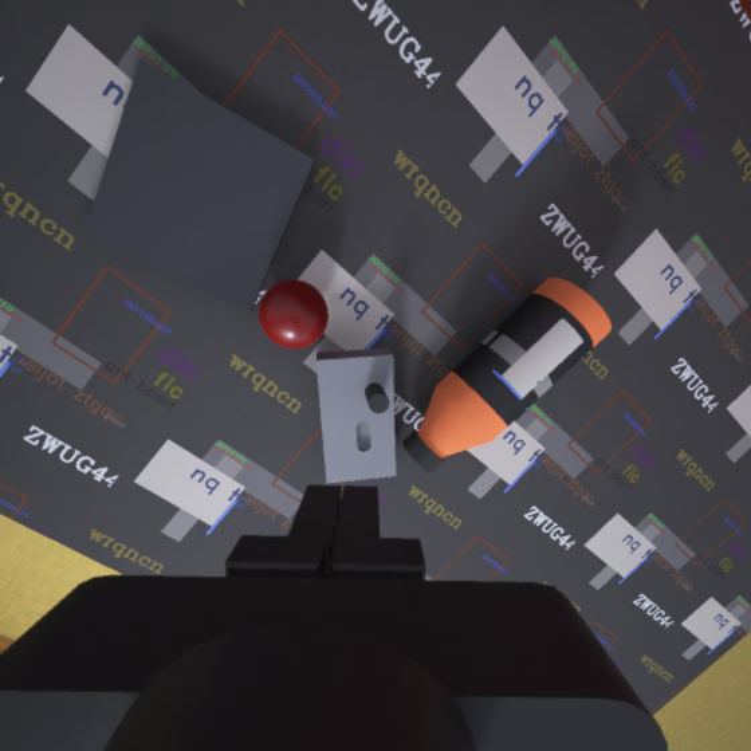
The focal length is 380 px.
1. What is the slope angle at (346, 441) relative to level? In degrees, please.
about 0°
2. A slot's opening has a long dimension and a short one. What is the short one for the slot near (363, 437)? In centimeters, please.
about 1.0 cm
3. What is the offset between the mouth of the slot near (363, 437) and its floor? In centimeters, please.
about 0.5 cm
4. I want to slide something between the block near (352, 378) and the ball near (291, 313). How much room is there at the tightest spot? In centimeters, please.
about 1.1 cm
